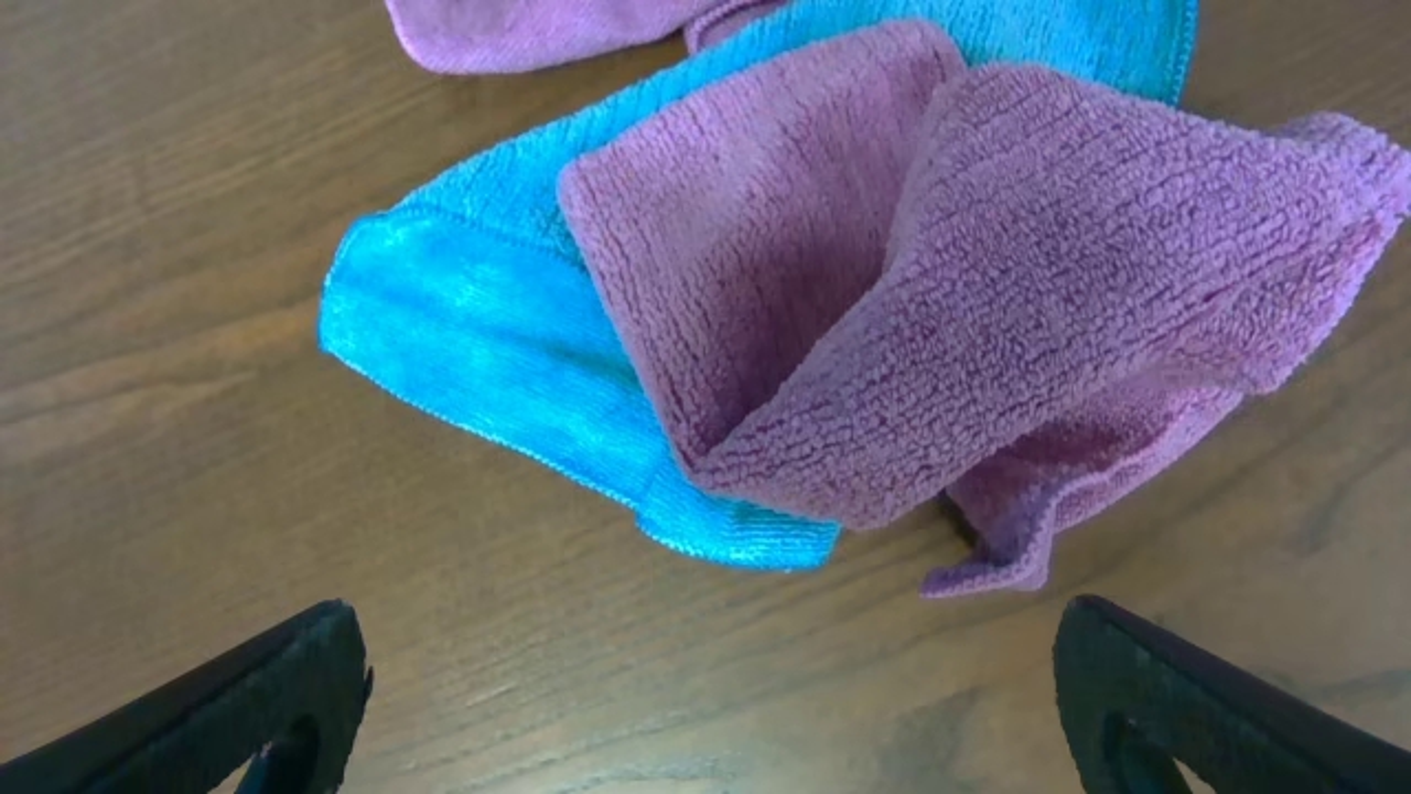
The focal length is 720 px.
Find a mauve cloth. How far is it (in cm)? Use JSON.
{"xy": [966, 301], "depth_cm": 14.4}
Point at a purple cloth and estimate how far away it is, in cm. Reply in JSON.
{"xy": [468, 36], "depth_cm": 25.1}
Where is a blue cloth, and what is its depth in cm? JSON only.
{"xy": [464, 318], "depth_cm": 24.2}
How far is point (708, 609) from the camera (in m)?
0.218
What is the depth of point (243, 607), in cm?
23.7
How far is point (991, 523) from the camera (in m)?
0.170
